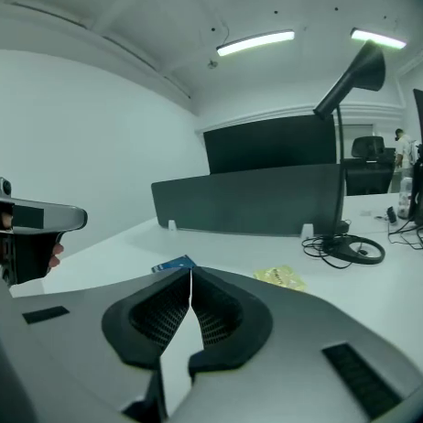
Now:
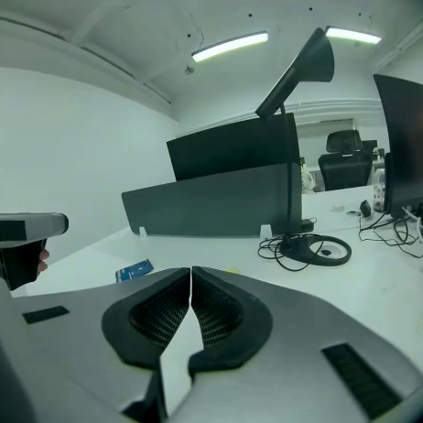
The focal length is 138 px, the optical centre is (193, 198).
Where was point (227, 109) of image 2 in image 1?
[249, 106]
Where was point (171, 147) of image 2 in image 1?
[207, 139]
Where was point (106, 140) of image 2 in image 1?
[128, 130]
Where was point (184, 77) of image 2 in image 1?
[207, 71]
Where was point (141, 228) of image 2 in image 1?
[171, 221]
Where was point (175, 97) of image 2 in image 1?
[195, 91]
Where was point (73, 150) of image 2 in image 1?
[95, 138]
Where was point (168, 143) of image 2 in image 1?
[205, 134]
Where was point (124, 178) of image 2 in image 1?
[145, 172]
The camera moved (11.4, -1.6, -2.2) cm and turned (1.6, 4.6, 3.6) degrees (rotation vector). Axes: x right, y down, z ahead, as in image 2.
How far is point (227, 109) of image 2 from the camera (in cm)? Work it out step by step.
Same point in image 1: (249, 106)
Lens distortion: too large to triangulate
Depth by eye ≈ 279.7 cm
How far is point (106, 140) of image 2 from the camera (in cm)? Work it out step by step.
Same point in image 1: (128, 130)
Lens distortion: too large to triangulate
Depth by eye ≈ 154.5 cm
